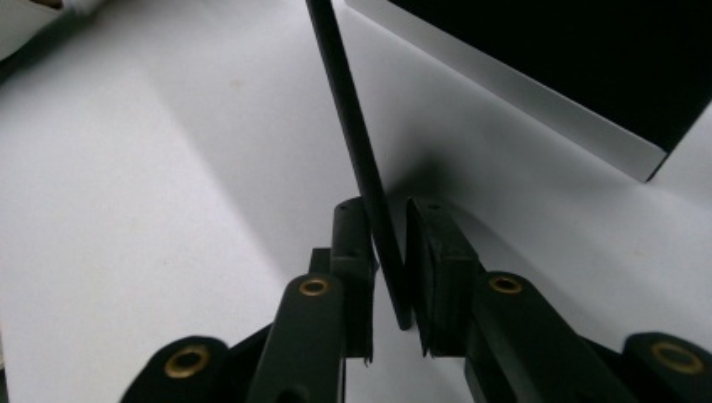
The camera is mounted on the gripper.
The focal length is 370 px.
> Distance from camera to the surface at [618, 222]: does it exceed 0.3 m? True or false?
false
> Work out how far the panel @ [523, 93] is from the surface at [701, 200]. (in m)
0.061
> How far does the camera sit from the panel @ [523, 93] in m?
0.128
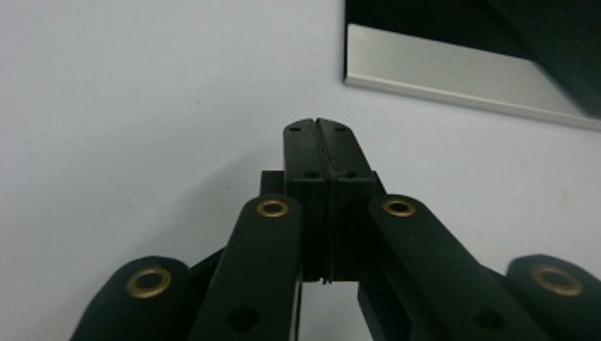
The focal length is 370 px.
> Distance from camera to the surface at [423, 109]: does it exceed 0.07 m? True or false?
true
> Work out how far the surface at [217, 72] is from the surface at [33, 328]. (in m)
0.103
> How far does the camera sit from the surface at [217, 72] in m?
0.147
